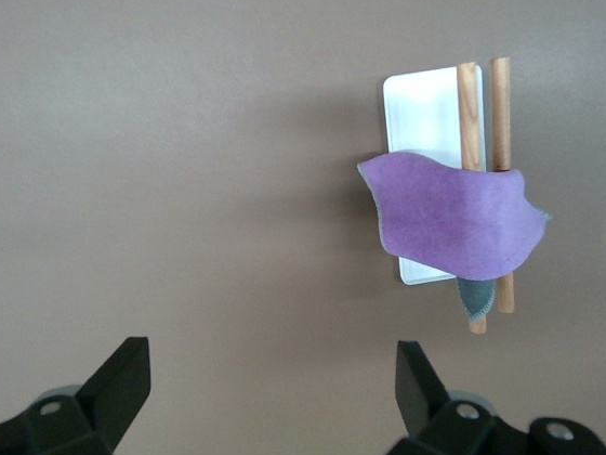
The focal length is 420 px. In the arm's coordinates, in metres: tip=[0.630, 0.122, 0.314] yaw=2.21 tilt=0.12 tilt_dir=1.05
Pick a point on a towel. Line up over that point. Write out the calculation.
Towel: pixel (455, 217)
Spot straight below the gripper: (277, 204)
Gap right in the picture ≈ 0.153 m
Gap up in the picture ≈ 0.010 m (measured parallel to the ground, though from here the point appears below the landing spot)
Picture right, in the arm's axes = (cos(yaw), sin(yaw)) = (cos(2.21), sin(2.21)) = (-0.597, 0.803)
Picture up, in the arm's axes = (-sin(yaw), cos(yaw)) = (-0.803, -0.597)
Move = gap right × picture right + gap up × picture up = 0.153 × (-0.597, 0.803) + 0.010 × (-0.803, -0.597) = (-0.099, 0.117) m
Target = tip + move = (0.630, 0.122) + (-0.099, 0.117) = (0.531, 0.239) m
Distance to move = √((-0.099)² + 0.117²) = 0.153 m
Already lined up (within 0.02 m)? 0.153 ≥ 0.02, so no
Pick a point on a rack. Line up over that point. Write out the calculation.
Rack: pixel (423, 105)
Spot straight below the gripper: (277, 204)
Gap right in the picture ≈ 0.162 m
Gap up in the picture ≈ 0.107 m
Picture right, in the arm's axes = (cos(yaw), sin(yaw)) = (cos(2.21), sin(2.21)) = (-0.597, 0.803)
Picture up, in the arm's axes = (-sin(yaw), cos(yaw)) = (-0.803, -0.597)
Move = gap right × picture right + gap up × picture up = 0.162 × (-0.597, 0.803) + 0.107 × (-0.803, -0.597) = (-0.183, 0.066) m
Target = tip + move = (0.630, 0.122) + (-0.183, 0.066) = (0.447, 0.188) m
Distance to move = √((-0.183)² + 0.066²) = 0.195 m
Already lined up (within 0.02 m)? 0.195 ≥ 0.02, so no
